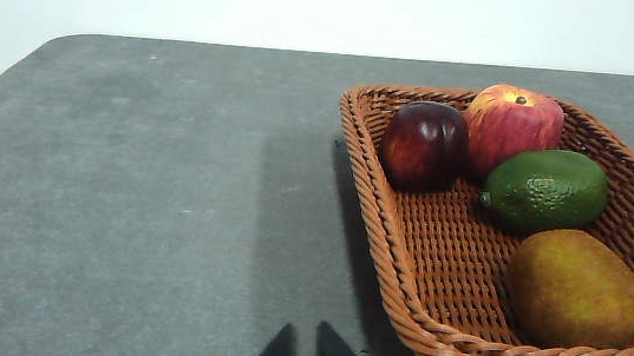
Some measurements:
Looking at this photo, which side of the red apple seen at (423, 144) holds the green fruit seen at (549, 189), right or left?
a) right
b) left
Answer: a
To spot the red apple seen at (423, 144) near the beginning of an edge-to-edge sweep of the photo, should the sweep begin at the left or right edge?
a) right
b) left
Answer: a
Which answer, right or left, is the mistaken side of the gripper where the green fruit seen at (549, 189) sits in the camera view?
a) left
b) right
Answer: a
